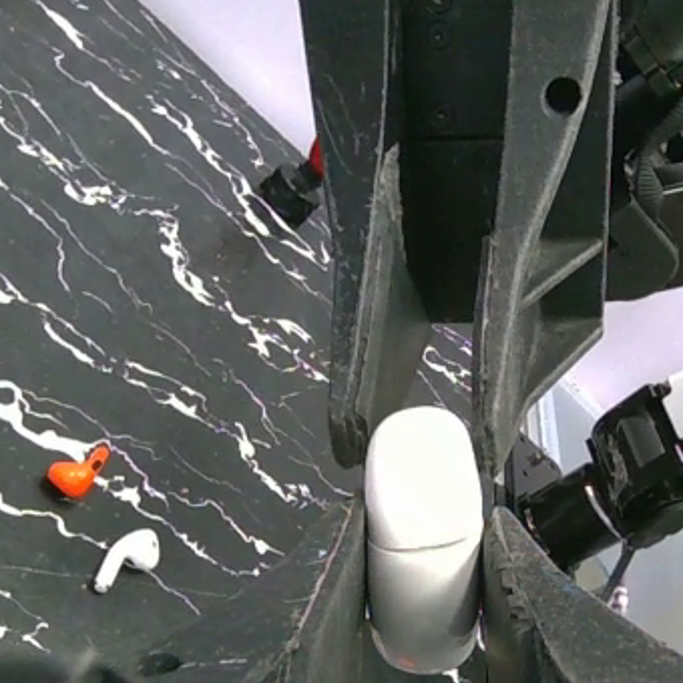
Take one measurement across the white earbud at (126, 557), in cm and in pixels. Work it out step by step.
True size ≈ 2.7 cm
Opposite edges: (97, 571), (157, 544)
Size in pixels = sqrt((157 - 97)^2 + (571 - 544)^2) = 66 px
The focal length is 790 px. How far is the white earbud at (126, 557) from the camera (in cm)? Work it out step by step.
Distance from the camera = focal length * true size / size in pixels = 790 * 2.7 / 66 = 32.3 cm
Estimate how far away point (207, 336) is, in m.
0.432
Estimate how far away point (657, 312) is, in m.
0.804
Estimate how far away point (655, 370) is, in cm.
84.7
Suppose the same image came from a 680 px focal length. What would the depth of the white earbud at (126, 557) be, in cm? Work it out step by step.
Distance from the camera = focal length * true size / size in pixels = 680 * 2.7 / 66 = 27.8 cm
